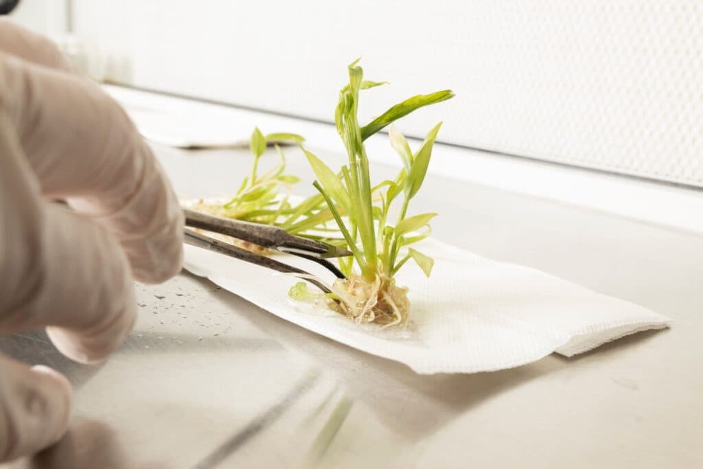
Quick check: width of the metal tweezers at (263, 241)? Approx. 0.013 m.
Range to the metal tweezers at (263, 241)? Approx. 0.363 m.
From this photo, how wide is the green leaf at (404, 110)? Approx. 0.005 m.
